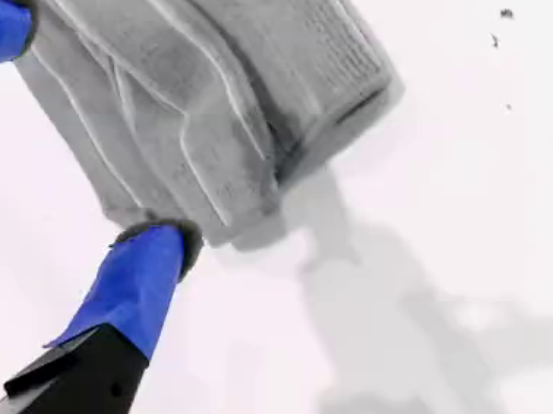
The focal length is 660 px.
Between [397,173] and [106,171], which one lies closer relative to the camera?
[397,173]

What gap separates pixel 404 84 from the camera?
0.213 metres

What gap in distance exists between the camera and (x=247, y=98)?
0.707 feet

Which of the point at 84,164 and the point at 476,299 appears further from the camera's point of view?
the point at 84,164

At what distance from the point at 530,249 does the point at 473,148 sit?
1.37 inches

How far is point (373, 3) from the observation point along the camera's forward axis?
211 millimetres

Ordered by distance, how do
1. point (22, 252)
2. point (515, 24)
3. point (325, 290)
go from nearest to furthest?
point (515, 24)
point (325, 290)
point (22, 252)

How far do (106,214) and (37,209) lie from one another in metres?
0.043

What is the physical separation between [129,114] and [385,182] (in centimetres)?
9.9

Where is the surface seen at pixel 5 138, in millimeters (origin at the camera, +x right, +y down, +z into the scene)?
(-129, -33, 306)

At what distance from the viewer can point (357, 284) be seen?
0.784 feet

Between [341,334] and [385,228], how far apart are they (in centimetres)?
4.5

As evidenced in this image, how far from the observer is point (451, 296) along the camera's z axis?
0.225 meters

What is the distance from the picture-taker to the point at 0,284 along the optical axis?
13.03 inches

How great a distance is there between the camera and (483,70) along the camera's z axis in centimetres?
20.2

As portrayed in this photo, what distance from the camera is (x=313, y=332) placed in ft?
0.827

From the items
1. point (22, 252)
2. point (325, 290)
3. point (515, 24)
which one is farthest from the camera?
point (22, 252)

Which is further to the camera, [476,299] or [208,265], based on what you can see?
[208,265]

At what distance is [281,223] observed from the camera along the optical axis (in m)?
0.247

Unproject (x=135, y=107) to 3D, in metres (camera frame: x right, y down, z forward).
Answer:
(-0.053, -0.037, 0.243)

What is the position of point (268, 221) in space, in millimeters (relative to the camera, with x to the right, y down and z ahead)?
(-3, 5, 250)

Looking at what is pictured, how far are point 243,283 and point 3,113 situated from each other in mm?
144

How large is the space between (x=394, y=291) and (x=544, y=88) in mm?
82
